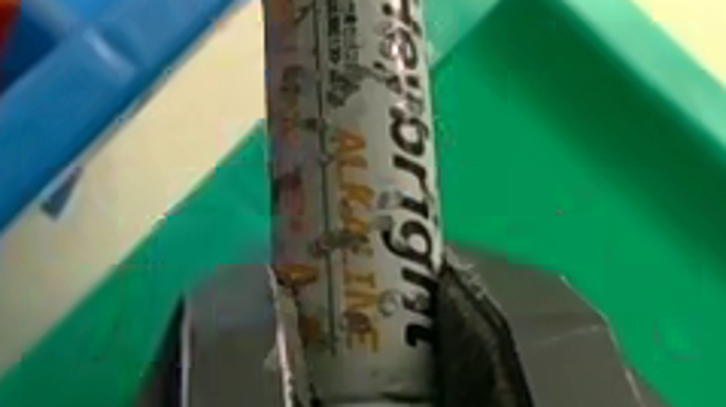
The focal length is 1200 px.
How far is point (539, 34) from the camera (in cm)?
15.9
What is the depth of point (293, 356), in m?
0.08
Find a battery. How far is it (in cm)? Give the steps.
Pixel: (347, 186)
Endpoints: (268, 171), (435, 165)
Size in pixels = sqrt((435 - 268)**2 + (171 - 165)**2) = 167 px
Physical size ~ 1.4 cm
Distance from the camera = focal length * physical size / size in pixels = 1200 * 1.4 / 167 = 10.1 cm
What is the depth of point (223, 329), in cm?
8.2
